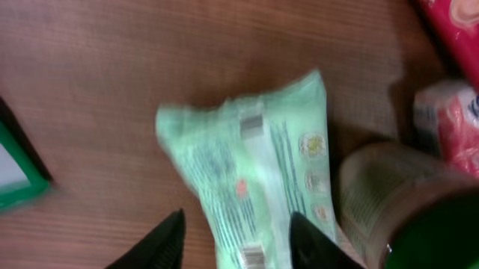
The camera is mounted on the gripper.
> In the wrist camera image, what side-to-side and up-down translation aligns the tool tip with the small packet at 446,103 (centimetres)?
11.2 right, 3.2 up
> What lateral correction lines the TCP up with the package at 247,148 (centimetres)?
0.5 right
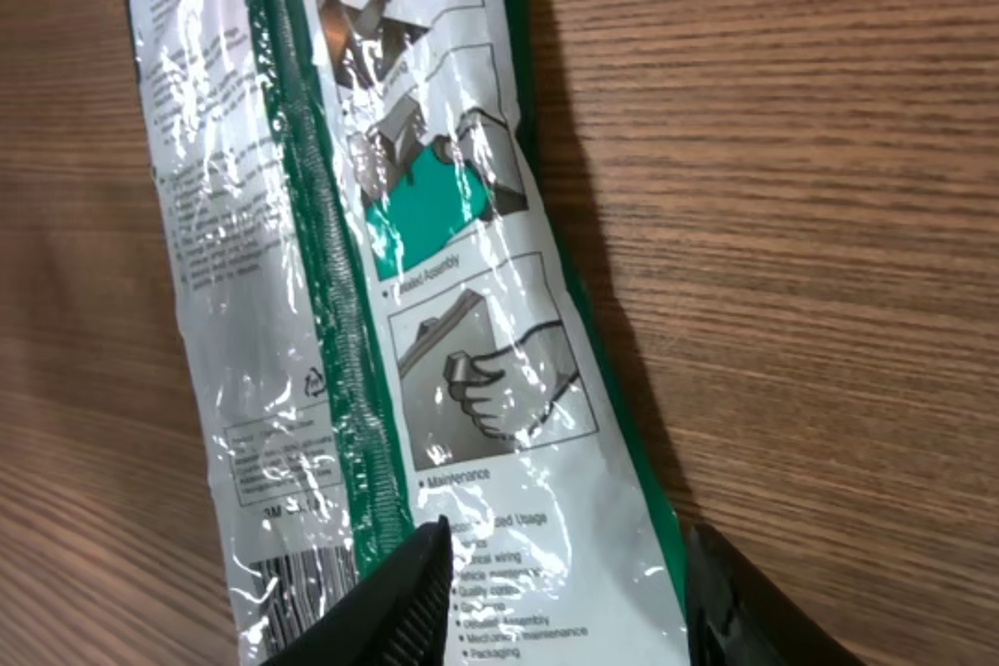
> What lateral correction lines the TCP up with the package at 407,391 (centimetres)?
3.8 left
